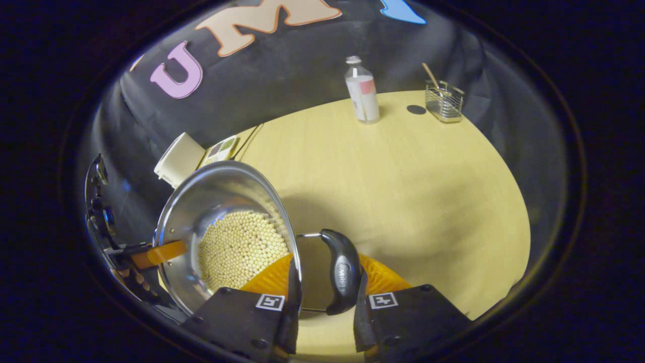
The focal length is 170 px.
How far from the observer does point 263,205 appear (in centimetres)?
19.7

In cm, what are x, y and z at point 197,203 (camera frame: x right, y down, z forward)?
(-20.4, 3.4, 20.1)

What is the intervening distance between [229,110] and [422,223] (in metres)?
0.660

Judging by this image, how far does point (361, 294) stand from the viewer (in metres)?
0.071

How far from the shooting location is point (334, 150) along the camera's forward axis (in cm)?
34.2

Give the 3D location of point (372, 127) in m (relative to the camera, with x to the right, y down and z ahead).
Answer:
(0.114, -0.154, 0.348)

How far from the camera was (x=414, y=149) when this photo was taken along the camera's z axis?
0.277 meters

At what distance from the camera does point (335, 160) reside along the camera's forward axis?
0.326m

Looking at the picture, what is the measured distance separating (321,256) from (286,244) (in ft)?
0.232

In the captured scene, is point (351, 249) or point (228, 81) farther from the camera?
point (228, 81)

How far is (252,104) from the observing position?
1.495 ft

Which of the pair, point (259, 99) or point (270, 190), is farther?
point (259, 99)

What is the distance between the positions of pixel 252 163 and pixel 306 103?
0.290 metres

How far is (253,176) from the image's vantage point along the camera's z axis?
153 millimetres

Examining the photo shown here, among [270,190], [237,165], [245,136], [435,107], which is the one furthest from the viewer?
[245,136]

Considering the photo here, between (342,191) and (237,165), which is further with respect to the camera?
(342,191)

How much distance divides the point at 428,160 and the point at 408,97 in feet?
0.957

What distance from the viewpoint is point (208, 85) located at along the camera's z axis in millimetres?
327

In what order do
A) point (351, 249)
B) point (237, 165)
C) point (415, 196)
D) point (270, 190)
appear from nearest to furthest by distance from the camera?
point (351, 249) < point (270, 190) < point (237, 165) < point (415, 196)

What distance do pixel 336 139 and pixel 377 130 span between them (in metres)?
0.099

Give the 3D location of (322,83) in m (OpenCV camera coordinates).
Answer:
(-0.003, -0.355, 0.409)

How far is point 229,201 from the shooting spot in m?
0.211

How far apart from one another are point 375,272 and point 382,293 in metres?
0.033
